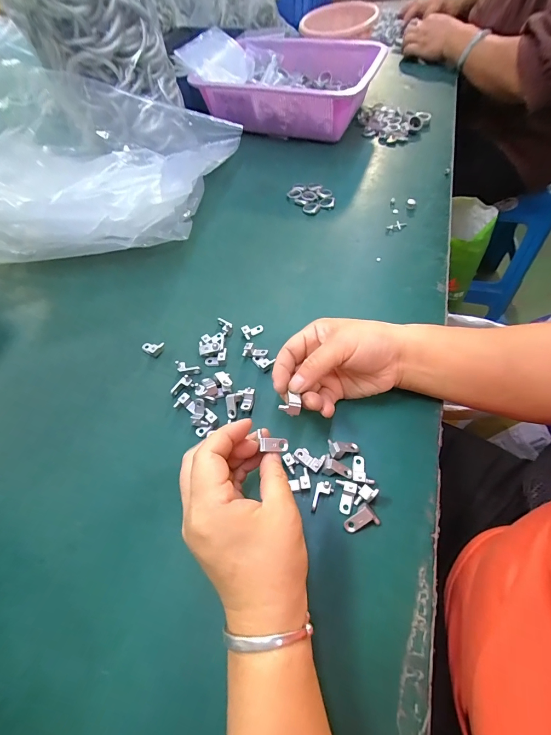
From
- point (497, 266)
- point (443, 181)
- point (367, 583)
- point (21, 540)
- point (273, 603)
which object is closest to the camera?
point (273, 603)

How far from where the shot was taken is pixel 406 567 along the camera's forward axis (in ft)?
0.780

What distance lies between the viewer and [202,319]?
38.1 cm

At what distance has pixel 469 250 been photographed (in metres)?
0.567

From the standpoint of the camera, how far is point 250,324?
14.62 inches

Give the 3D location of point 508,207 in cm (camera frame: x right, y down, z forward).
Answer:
(59.0, -40.5, 83.6)

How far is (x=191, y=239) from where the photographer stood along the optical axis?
0.451 meters

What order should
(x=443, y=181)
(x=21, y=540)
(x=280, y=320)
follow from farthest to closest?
(x=443, y=181), (x=280, y=320), (x=21, y=540)

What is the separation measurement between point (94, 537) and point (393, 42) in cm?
105.8

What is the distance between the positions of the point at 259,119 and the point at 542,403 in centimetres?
61.7

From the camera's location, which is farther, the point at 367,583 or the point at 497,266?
the point at 497,266

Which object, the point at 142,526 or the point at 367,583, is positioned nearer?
the point at 367,583

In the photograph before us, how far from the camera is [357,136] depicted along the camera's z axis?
575mm

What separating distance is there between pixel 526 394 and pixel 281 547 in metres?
0.232

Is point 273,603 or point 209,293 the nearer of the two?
point 273,603

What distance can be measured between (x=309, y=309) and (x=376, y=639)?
0.302 m

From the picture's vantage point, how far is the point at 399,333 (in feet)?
0.905

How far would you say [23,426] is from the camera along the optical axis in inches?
12.48

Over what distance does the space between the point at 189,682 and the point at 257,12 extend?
1.216 meters

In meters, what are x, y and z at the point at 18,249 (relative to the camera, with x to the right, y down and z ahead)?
(-0.334, -0.153, 0.427)

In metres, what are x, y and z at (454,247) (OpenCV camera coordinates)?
(0.308, -0.206, 0.565)

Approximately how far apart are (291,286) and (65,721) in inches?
16.18

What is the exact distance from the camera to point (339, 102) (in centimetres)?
49.4
